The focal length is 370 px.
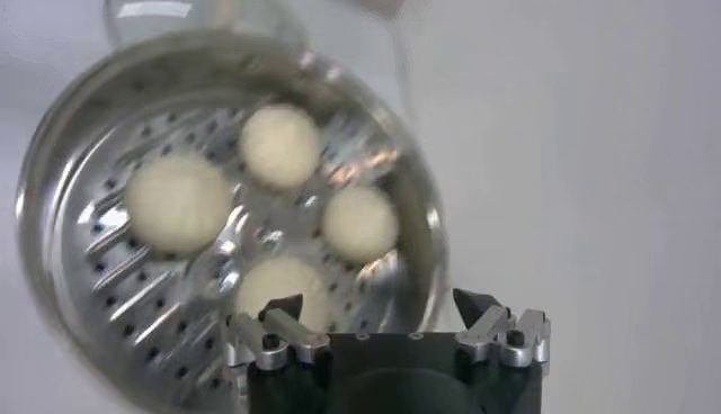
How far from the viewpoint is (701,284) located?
365mm

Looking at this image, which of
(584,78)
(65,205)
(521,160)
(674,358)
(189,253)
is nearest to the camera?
(65,205)

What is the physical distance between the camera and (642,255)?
1.285ft

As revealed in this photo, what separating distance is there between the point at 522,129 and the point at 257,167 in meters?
0.38

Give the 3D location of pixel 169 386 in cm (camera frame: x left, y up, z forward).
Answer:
(13.1, -11.6, 24.8)

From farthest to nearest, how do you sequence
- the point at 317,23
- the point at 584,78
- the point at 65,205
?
the point at 317,23 > the point at 584,78 > the point at 65,205

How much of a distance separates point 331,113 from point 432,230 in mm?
152

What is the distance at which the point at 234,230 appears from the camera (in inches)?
12.35

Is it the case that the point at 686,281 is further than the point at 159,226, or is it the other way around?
the point at 686,281

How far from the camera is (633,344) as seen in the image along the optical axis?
0.39 metres

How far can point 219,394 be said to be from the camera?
0.862ft

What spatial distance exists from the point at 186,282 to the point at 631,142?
47.1 cm

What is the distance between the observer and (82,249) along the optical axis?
25.2cm

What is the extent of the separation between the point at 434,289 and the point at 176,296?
202 millimetres

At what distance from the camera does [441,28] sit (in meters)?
0.67

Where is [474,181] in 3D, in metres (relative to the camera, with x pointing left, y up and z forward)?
(-0.174, 0.051, 0.581)

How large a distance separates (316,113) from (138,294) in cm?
22.3

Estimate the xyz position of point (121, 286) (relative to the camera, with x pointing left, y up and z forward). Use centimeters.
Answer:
(17.0, -5.1, 25.8)

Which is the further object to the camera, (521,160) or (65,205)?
(521,160)

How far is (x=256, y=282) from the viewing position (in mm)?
280

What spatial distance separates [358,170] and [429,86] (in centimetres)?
38.6

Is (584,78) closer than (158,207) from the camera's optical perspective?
No

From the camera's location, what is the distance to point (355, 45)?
2.176 feet
